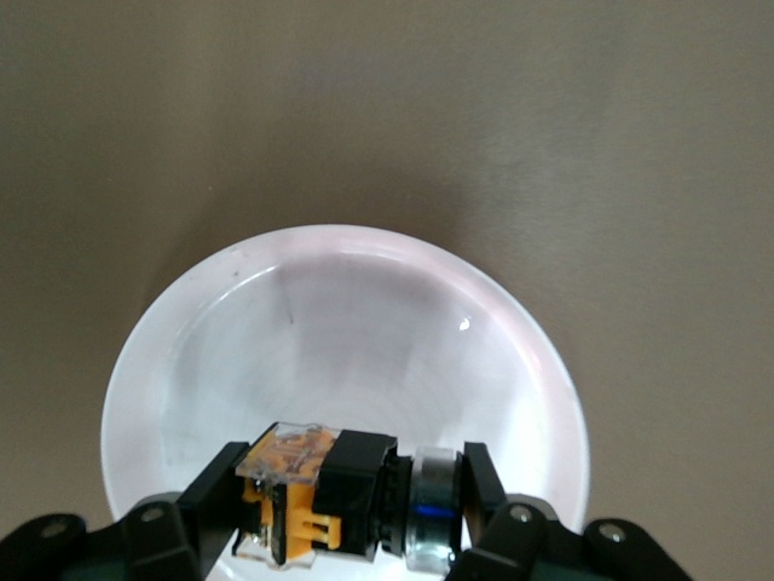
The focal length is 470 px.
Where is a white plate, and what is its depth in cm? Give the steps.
Position in the image: (356, 327)
Endpoints: (115, 368), (570, 380)
Size in pixels = sqrt((570 - 115)**2 + (380 - 368)**2) = 455 px
True size ~ 17.1 cm
Depth = focal length * true size / size in pixels = 470 * 17.1 / 455 = 17.7 cm
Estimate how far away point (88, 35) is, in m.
0.177
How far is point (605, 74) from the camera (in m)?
0.168
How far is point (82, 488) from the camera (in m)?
0.207
